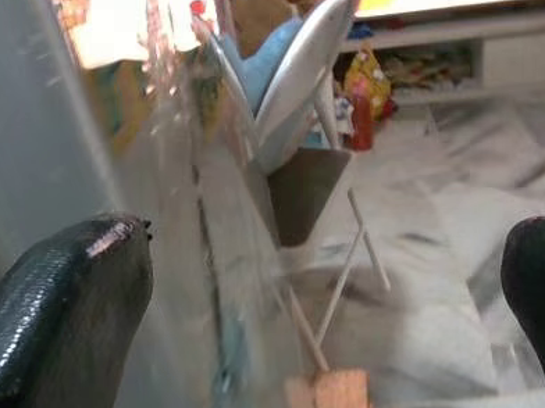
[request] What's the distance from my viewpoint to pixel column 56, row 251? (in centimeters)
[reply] 7.8 cm
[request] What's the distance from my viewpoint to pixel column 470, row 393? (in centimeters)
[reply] 105.2 cm
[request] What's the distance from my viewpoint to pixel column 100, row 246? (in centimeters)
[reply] 8.3 cm
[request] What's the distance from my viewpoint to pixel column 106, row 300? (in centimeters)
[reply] 8.2 cm
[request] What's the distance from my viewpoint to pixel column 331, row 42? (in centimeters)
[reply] 96.2 cm
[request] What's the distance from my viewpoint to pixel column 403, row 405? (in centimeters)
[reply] 105.5 cm
